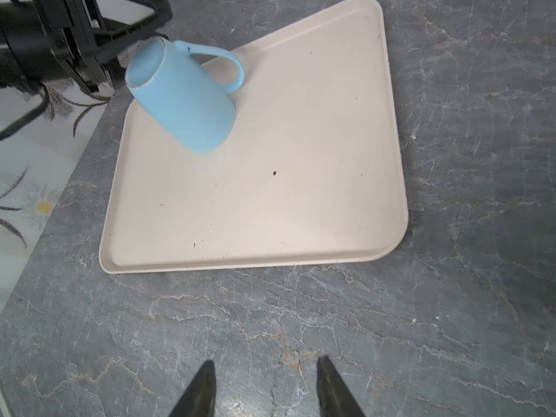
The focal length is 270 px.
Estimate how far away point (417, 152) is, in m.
0.23
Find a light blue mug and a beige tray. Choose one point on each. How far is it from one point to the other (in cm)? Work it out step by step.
Light blue mug: pixel (175, 89), depth ≈ 28.2 cm
Beige tray: pixel (294, 195), depth ≈ 27.4 cm
Offset across the image ≈ 16.2 cm
Depth offset = 28.2 − 27.4 = 0.8 cm
Total distance = √(offset across the image² + depth offset²) = √(16.2² + 0.8²) = 16.2 cm
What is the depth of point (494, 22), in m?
0.24
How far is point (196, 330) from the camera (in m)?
0.29
